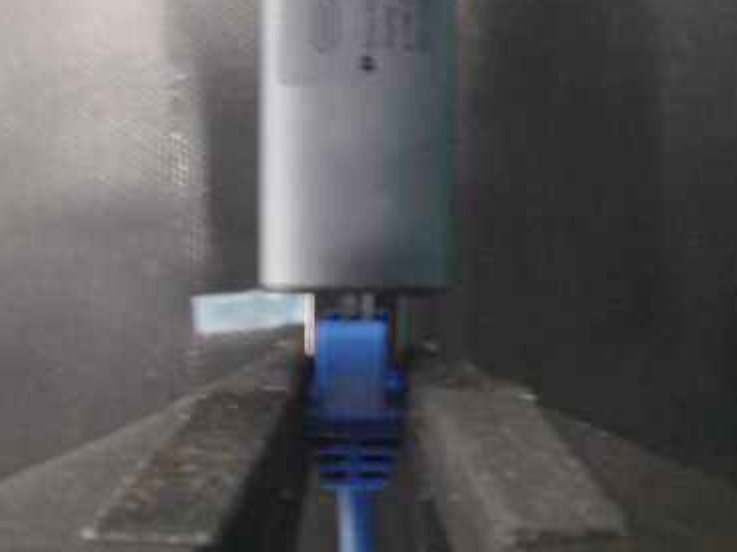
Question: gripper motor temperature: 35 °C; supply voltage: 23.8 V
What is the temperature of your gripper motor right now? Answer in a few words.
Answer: 35 °C

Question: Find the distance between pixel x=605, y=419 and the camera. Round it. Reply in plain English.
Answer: Depth: 18 centimeters.

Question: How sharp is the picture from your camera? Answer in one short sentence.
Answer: The picture is blurry, with fine details and printed markings too soft to read.

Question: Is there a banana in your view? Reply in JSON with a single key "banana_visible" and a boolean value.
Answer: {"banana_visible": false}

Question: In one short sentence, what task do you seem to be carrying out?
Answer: I seem to be plugging a cable connector into a grey device, or unplugging it.

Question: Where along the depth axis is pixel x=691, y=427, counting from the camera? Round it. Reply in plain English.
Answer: It's about 18 centimeters away.

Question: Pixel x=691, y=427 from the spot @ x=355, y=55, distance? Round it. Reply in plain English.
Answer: roughly 7 centimeters

